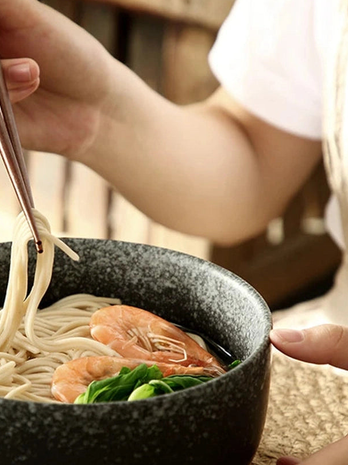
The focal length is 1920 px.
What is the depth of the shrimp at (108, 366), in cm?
88.0
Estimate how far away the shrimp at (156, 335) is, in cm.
92.8
